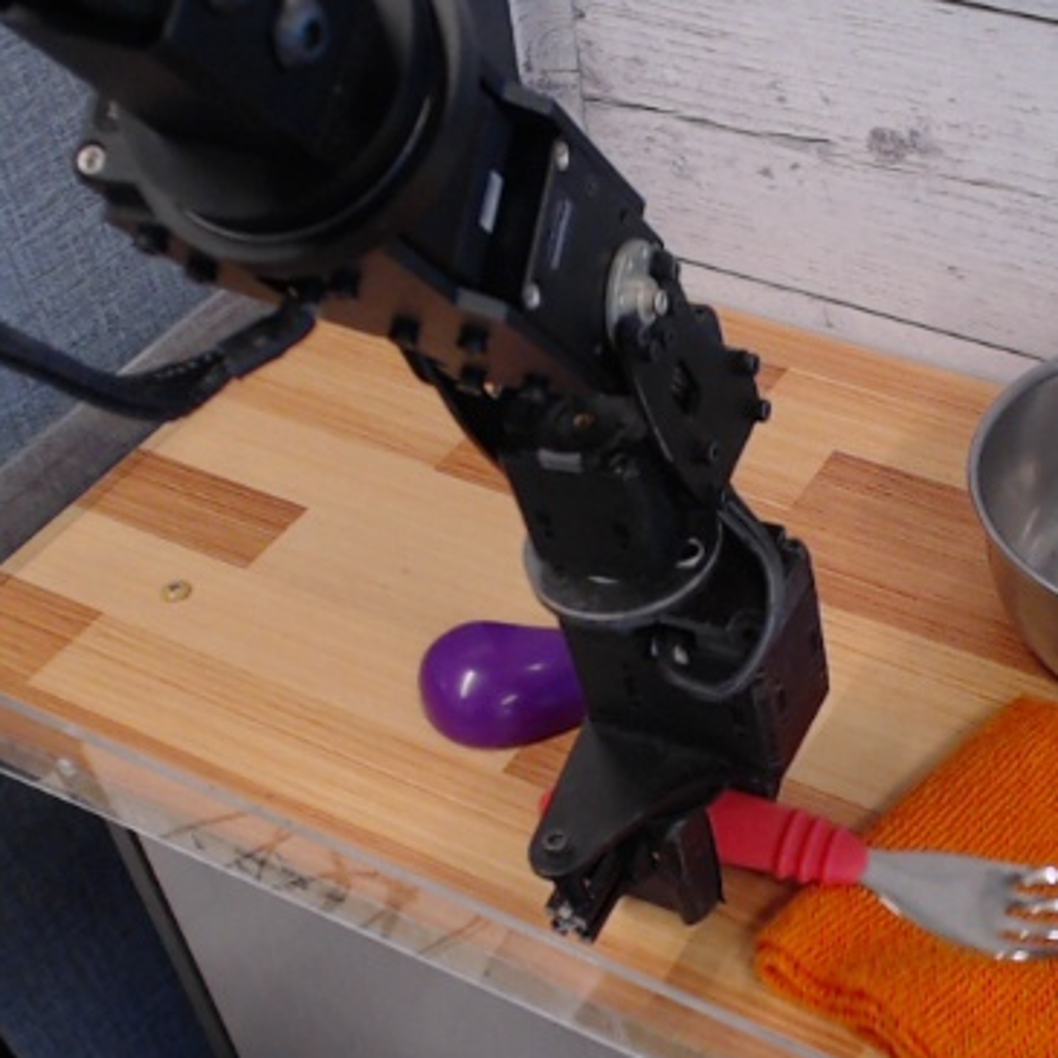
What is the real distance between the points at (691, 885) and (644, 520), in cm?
10.0
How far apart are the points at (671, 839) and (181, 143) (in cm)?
19.4
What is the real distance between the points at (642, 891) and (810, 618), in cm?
9.5
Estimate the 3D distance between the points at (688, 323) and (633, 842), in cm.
12.3
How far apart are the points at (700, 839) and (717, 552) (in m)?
0.07
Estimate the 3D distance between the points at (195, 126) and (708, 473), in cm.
13.5
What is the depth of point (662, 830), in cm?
37.6
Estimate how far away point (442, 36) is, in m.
0.22
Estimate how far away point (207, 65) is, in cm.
19.0
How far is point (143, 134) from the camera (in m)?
0.22
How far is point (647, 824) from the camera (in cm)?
37.6
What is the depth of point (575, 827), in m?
0.36
